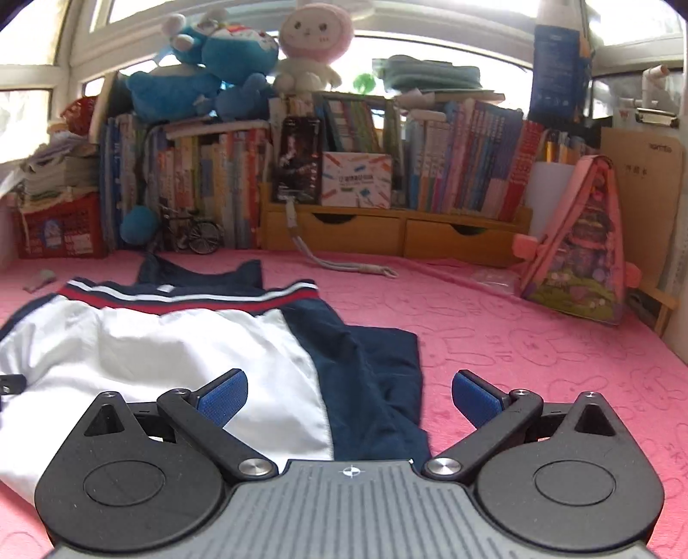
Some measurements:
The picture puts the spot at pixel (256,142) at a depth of 50.3 cm.
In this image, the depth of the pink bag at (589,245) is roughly 36.8 cm.
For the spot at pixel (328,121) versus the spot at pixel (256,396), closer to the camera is the spot at pixel (256,396).
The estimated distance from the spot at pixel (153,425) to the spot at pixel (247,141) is 56.0 cm.
